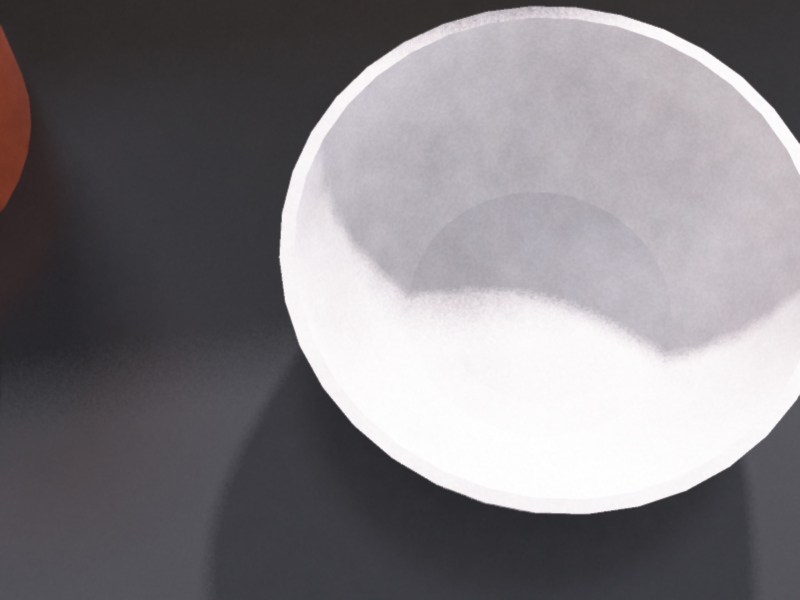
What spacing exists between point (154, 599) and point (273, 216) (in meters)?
0.096

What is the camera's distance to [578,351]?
349 mm

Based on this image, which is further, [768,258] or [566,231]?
[566,231]

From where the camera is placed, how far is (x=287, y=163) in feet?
1.217

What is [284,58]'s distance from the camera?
1.254 ft

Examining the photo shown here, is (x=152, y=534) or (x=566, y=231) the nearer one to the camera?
(x=152, y=534)

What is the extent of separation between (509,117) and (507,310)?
0.046 metres

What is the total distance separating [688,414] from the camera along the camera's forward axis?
0.331m

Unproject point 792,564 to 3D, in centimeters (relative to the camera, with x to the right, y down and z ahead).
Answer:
(8.7, 5.9, 33.4)

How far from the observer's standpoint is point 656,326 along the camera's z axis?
0.351m

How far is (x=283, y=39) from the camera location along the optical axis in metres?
0.384

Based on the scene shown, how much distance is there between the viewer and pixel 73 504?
33.8 centimetres

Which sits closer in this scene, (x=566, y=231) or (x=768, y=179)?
(x=768, y=179)

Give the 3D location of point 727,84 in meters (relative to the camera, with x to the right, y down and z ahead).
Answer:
(0.072, -0.048, 0.331)

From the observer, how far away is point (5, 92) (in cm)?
35.0

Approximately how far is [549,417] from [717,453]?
0.050 meters

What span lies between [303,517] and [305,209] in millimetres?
70

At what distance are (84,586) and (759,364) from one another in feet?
0.511

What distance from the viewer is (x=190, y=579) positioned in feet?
1.089

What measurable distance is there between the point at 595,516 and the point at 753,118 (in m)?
0.095

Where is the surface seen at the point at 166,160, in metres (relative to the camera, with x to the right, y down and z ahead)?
(-0.058, -0.035, 0.371)
